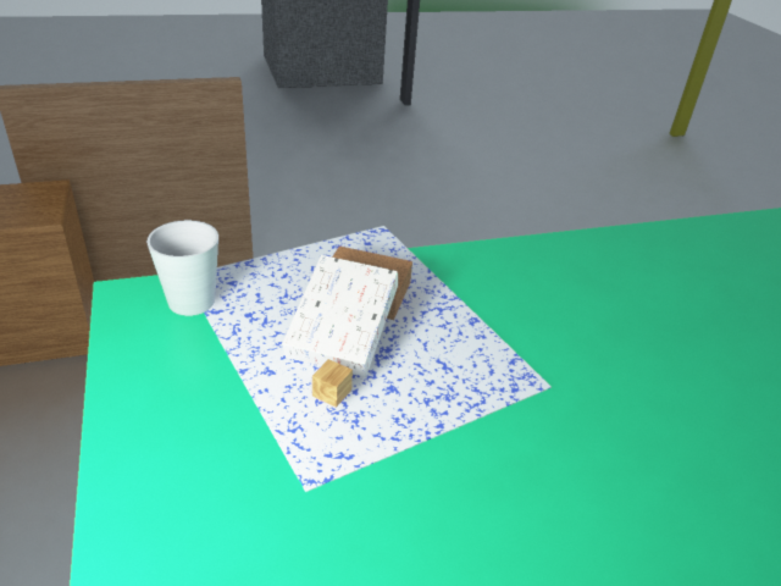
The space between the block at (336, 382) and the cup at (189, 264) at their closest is 203mm.
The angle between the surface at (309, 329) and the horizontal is 18°.
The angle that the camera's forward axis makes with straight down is 53°.
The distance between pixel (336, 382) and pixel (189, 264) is 243mm.
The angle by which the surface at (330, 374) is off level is 0°.
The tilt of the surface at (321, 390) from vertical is 0°.
